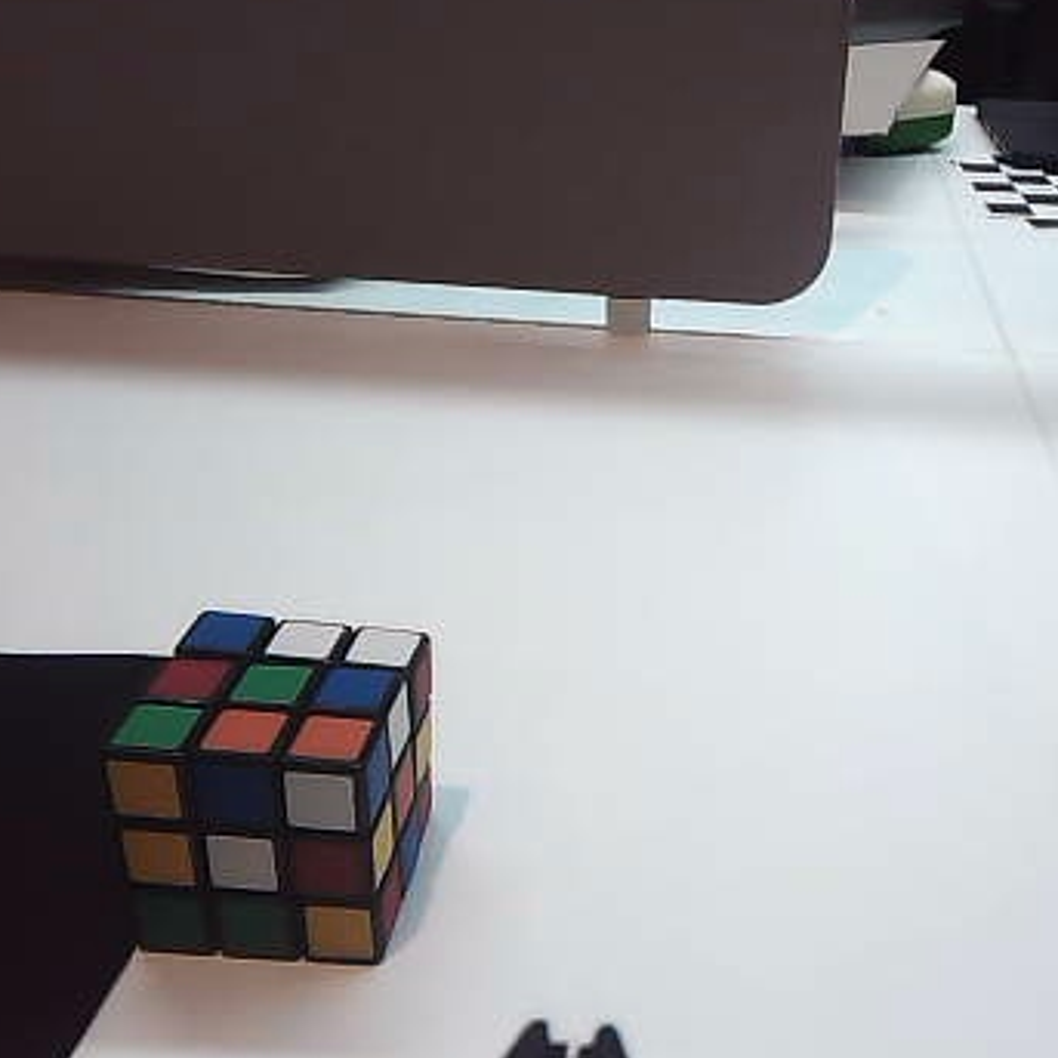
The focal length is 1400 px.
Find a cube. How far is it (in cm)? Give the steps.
Position in the image: (269, 760)
Opposite edges: (256, 958), (276, 622)
Size in pixels = √((276 - 256)² + (958 - 622)²) = 337 px
True size ≈ 7.8 cm
Distance = focal length × true size / size in pixels = 1400 × 7.8 / 337 = 32.4 cm
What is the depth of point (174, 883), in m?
0.315
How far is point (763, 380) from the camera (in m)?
0.684
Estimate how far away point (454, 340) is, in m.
0.711
